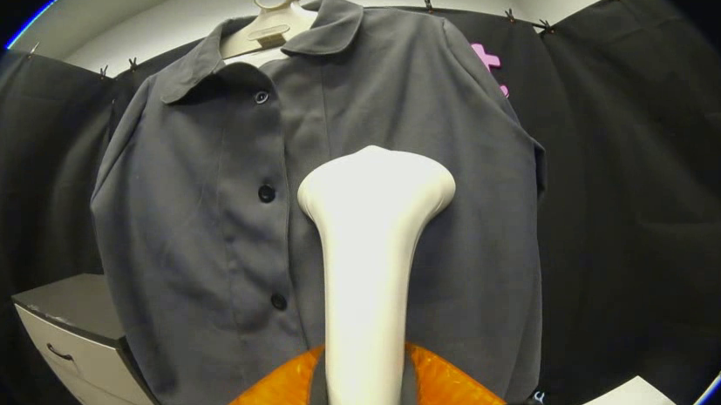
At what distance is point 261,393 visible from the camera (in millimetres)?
78

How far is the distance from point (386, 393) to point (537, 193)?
18.0cm

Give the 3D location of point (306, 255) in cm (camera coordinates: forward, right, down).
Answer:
(20.4, -4.0, 4.5)

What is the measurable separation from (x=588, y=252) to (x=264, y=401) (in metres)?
0.961

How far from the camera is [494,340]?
0.174 metres

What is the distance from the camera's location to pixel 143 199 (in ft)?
0.721

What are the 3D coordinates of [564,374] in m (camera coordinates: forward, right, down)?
(0.646, 0.796, 0.739)

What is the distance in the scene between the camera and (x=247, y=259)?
0.683 ft

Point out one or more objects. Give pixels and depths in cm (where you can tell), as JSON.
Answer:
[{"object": "cream hanger", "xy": [273, 23]}, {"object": "grey cabinet", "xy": [81, 345]}, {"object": "dark grey shirt", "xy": [207, 227], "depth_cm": 21.8}, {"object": "steamer", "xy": [369, 253], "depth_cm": 12.4}]

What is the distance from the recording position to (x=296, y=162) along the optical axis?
0.699 feet

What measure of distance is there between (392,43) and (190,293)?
12.84 inches

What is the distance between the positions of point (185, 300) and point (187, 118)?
0.201 metres

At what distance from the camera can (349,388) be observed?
90mm

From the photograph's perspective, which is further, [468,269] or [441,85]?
[441,85]

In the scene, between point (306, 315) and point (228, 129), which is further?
point (228, 129)

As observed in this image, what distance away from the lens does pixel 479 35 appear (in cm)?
78.1

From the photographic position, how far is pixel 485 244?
18.5 centimetres
